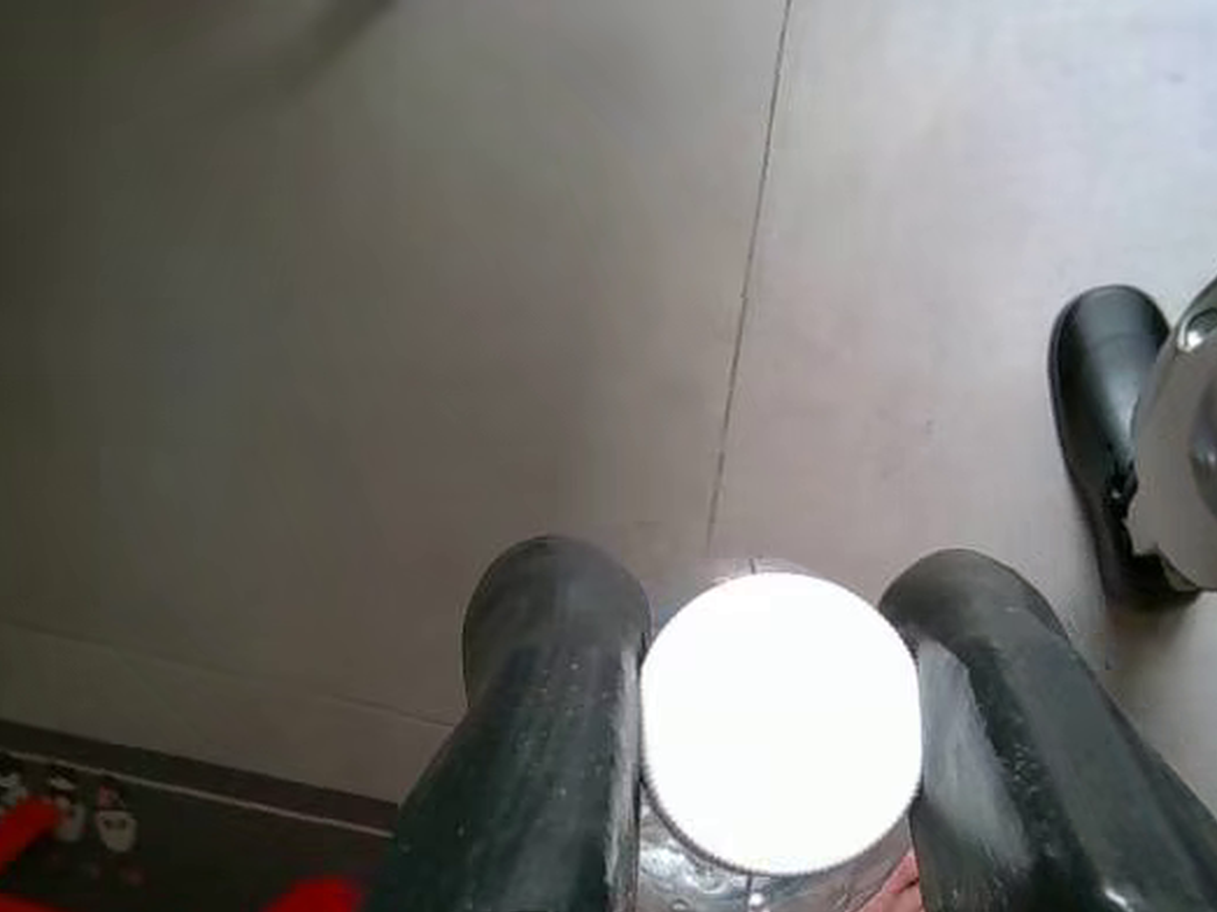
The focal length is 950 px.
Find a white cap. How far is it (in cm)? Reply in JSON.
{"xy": [780, 685], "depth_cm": 8.5}
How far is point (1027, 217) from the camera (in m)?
0.586
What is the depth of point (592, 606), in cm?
8.5
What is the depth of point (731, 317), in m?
0.610
